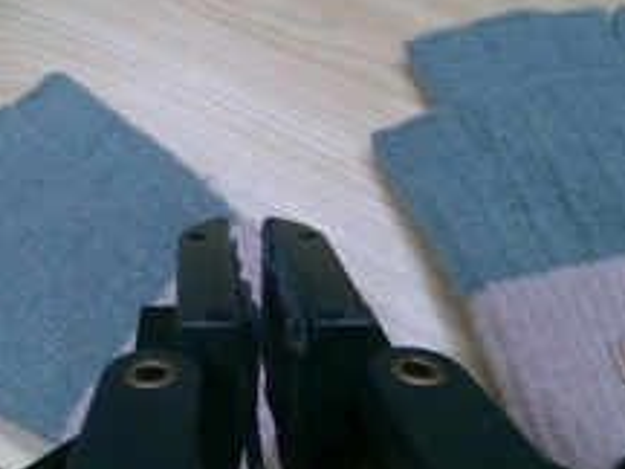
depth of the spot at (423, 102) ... 233 millimetres
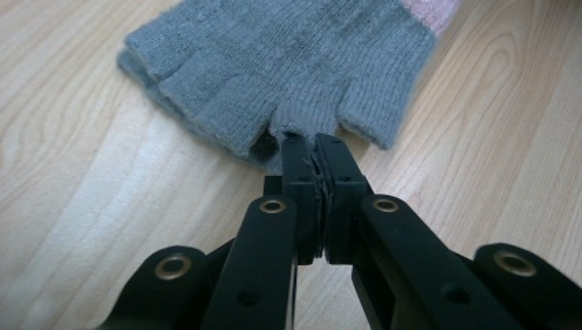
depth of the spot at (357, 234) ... 81 millimetres
